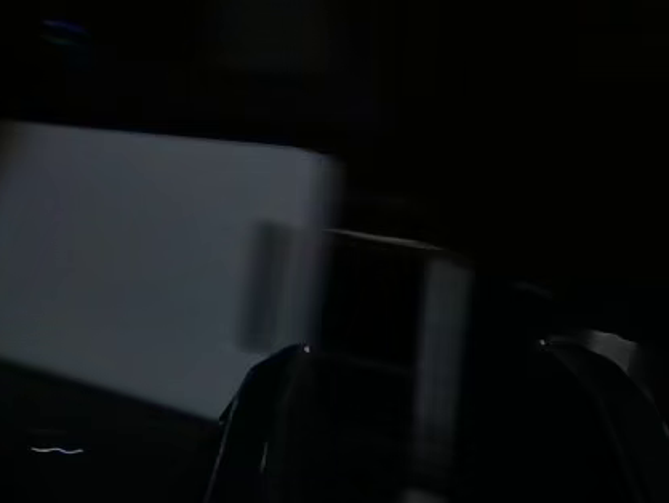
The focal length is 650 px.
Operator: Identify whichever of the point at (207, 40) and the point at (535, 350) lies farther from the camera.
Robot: The point at (207, 40).
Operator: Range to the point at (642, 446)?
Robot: 7.2 cm.
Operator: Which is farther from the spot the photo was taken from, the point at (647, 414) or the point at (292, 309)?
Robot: The point at (292, 309).
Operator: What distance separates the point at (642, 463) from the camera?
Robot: 7.0 cm.
